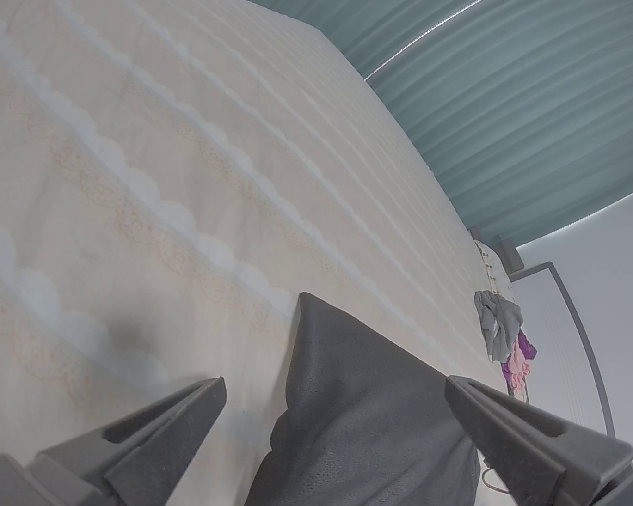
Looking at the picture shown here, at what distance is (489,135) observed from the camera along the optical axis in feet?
3.841

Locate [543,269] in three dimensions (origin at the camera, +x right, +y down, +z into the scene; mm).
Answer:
(1575, 91, 1238)

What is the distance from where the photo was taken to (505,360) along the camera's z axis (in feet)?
1.645

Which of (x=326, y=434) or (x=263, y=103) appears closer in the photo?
(x=326, y=434)

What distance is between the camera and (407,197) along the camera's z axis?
487 mm

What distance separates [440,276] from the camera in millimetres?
436

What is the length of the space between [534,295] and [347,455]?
1.774 meters

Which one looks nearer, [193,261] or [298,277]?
[193,261]

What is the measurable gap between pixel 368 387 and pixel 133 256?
158mm

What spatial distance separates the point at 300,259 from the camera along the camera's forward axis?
17.8 cm

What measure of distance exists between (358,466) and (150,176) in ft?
0.679

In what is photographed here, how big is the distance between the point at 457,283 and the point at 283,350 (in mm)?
533

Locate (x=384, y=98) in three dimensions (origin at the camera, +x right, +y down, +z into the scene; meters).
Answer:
(0.392, -0.932, 1.261)

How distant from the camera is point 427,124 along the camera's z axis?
4.197 feet

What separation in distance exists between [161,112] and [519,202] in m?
1.999

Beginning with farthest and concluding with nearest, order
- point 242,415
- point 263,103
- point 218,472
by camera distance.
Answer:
point 263,103, point 242,415, point 218,472

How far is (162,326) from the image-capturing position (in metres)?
0.095

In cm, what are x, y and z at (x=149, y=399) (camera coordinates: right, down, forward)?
(-7.0, 5.9, 7.7)

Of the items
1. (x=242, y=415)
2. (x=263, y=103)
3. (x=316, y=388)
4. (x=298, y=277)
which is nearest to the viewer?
(x=242, y=415)

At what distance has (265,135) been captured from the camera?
213 mm

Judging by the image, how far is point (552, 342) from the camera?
3.037ft

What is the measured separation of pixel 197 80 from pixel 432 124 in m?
1.496

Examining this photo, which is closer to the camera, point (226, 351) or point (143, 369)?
point (143, 369)
